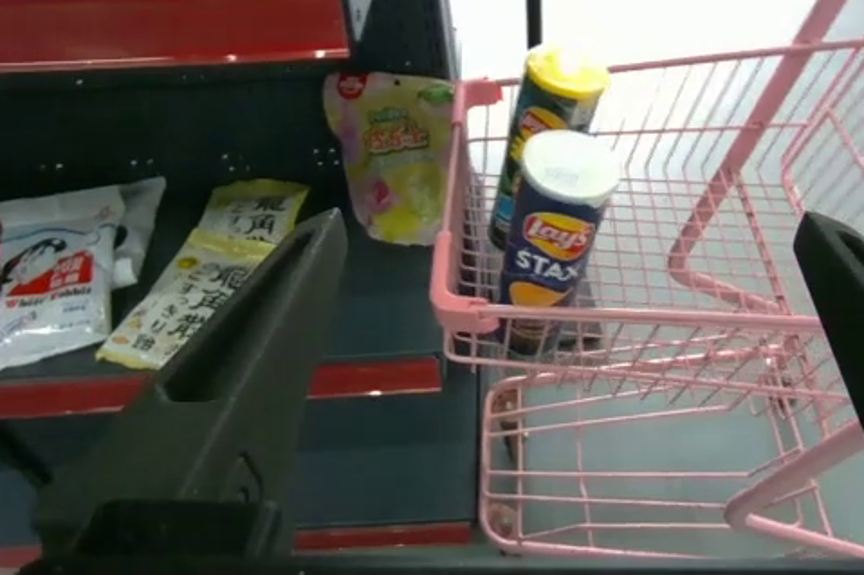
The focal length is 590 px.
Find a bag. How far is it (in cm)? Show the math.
Pixel: (386, 109)
Endpoints: (380, 239), (389, 73)
Span in pixels = √((389 - 380)² + (239 - 73)²) = 166 px
True span ≈ 19.9 cm
Distance = focal length × true span / span in pixels = 590 × 19.9 / 166 = 70.7 cm
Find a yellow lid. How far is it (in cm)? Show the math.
Pixel: (563, 71)
Endpoints: (527, 57), (603, 89)
Span in pixels = √((603 - 527)² + (89 - 57)²) = 82 px
True span ≈ 6.7 cm
Distance = focal length × true span / span in pixels = 590 × 6.7 / 82 = 48.2 cm
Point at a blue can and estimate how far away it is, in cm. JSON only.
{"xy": [570, 172], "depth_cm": 39.0}
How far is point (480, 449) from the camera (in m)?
0.968
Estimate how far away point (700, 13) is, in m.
2.313
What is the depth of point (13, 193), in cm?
81.9
